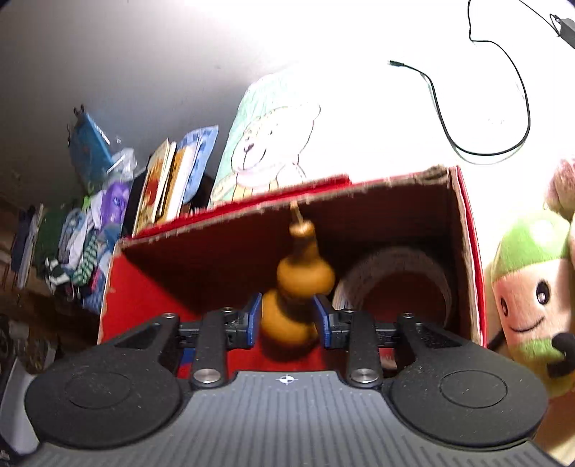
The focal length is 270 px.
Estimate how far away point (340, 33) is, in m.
0.379
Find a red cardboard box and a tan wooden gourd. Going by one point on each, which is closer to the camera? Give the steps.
Red cardboard box: pixel (194, 265), depth ≈ 25.6 cm
Tan wooden gourd: pixel (304, 274), depth ≈ 14.7 cm
Depths: 14.7 < 25.6
Closer to the camera: tan wooden gourd
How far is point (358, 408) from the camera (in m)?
0.045
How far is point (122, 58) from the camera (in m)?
0.428
